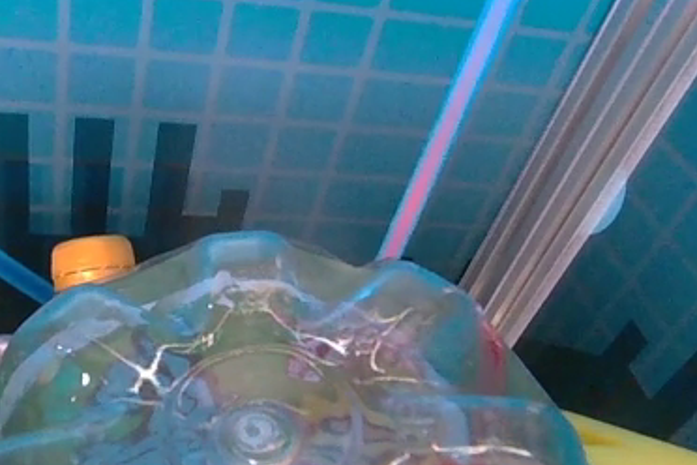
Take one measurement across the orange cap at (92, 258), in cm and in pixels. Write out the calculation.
Physical size ≈ 2.9 cm
Edge pixels: (51, 268), (131, 250)
Apparent size = √((131 − 51)² + (268 − 250)²) = 82 px
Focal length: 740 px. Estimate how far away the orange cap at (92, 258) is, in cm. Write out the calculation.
Depth = focal length × physical size ÷ apparent size = 740 × 2.9 ÷ 82 = 26.2 cm
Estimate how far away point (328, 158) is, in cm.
41.3
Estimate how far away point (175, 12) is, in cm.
34.0
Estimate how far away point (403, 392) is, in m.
0.067
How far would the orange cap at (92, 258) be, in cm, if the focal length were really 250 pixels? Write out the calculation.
Depth = focal length × physical size ÷ apparent size = 250 × 2.9 ÷ 82 = 8.8 cm
